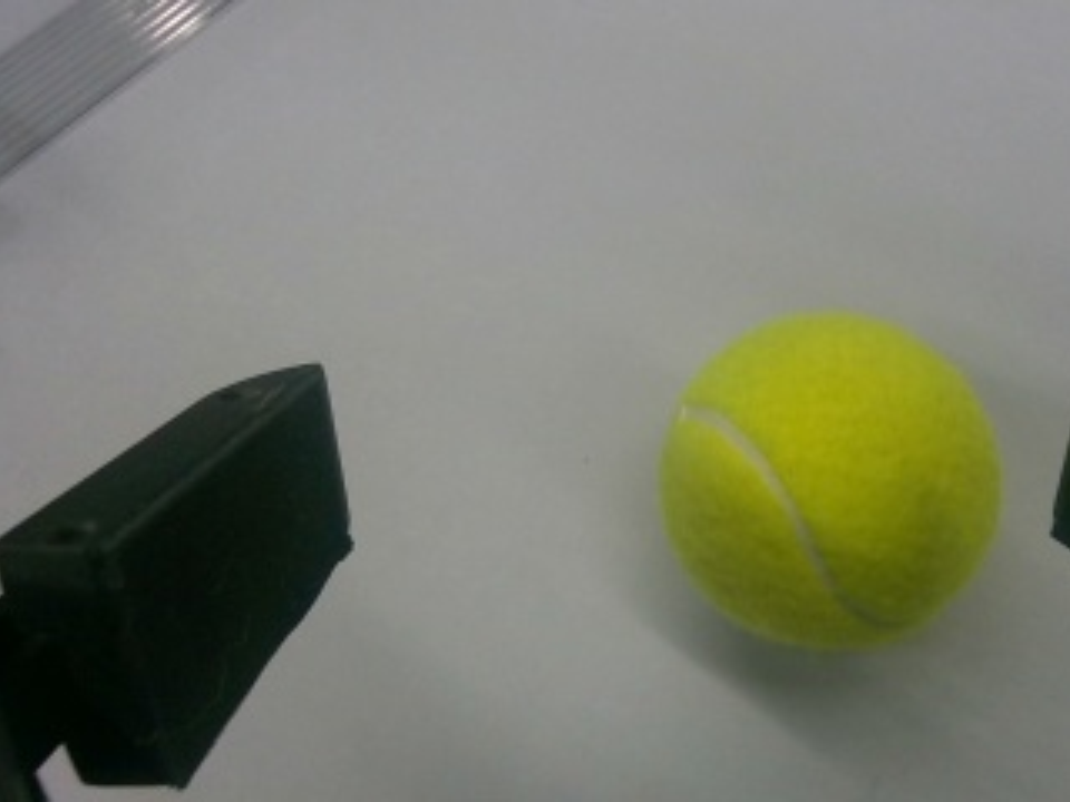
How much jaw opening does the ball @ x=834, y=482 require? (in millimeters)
60mm
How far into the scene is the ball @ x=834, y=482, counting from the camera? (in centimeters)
11.8cm
